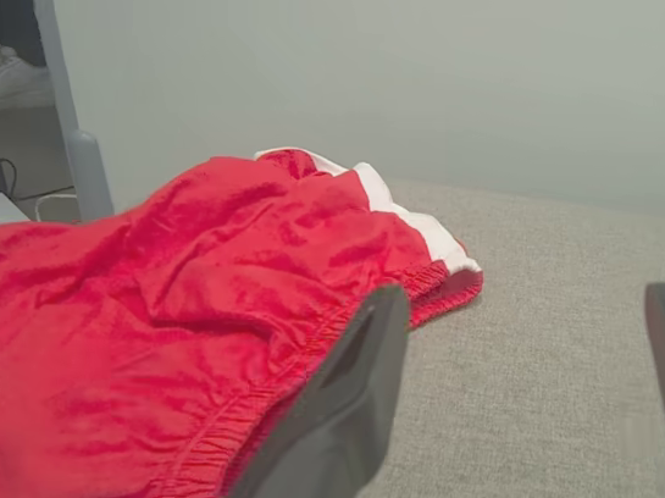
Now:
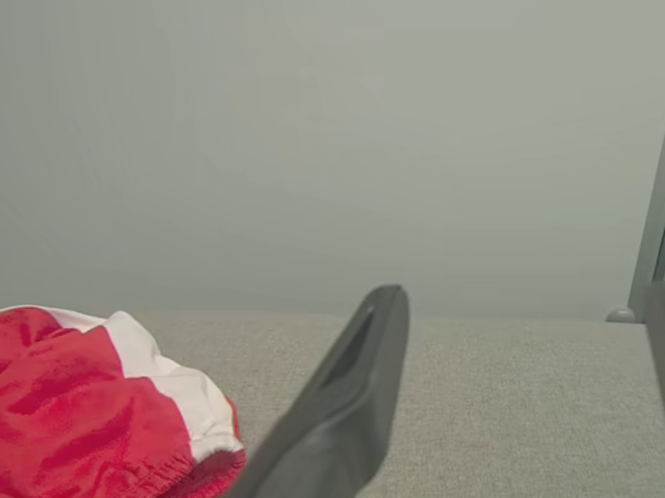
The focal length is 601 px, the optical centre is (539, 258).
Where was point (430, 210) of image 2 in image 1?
[599, 117]
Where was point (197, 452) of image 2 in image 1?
[450, 266]
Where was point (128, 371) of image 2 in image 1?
[376, 208]
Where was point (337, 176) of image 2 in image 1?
[517, 77]
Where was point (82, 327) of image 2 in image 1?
[332, 172]
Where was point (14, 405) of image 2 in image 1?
[298, 219]
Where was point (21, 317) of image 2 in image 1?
[290, 157]
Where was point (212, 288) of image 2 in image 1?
[397, 175]
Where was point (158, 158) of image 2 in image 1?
[363, 49]
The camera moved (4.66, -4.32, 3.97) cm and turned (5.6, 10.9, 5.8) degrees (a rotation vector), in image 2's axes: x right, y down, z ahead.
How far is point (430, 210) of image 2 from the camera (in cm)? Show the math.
Match in image 1: (599, 117)
Lens distortion: small
With the camera's turn undone = (599, 117) rotated by (-5.6, -10.9, -5.8) degrees = (473, 178)
Parallax in x = 473 − 430 = 43 px
Pixels from centre = 473 − 539 = -66 px
Depth = (focal length × move right − pixels from centre × move ahead) / parallax = (601 × 4.66 − (-66) × 3.97) / 43 = (2800.66 − (-262.02)) / 43 = 3062.68 / 43 = 71.2 cm
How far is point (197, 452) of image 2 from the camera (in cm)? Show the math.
Match in image 1: (450, 266)
Lens distortion: small
With the camera's turn undone = (450, 266) rotated by (-5.6, -10.9, -5.8) degrees = (332, 342)
Parallax in x = 332 − 197 = 135 px
Pixels from centre = 332 − 539 = -207 px
Depth = (focal length × move right − pixels from centre × move ahead) / parallax = (601 × 4.66 − (-207) × 3.97) / 135 = (2800.66 − (-821.79)) / 135 = 3622.45 / 135 = 26.8 cm
